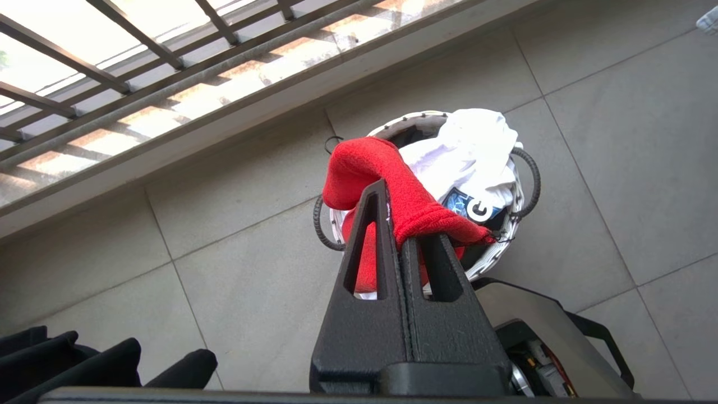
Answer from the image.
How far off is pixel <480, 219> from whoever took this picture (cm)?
70.7 cm
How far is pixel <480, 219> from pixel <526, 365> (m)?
0.440 m
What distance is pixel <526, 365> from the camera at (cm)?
88.3 cm
